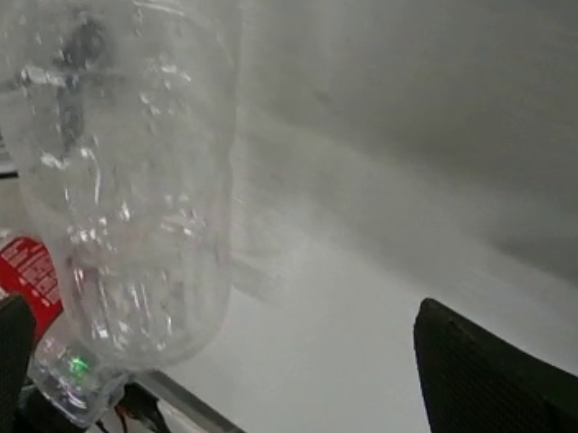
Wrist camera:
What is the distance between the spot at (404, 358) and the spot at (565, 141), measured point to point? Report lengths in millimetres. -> I get 117 mm.
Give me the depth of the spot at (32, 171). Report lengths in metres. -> 0.18 m, roughly.
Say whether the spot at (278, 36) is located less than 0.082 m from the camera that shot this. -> no
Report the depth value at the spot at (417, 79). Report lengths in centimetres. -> Its depth is about 14 cm.
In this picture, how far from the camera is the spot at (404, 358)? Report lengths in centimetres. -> The depth is 23 cm.
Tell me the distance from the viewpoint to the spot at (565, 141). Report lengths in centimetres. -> I'd estimate 13 cm.
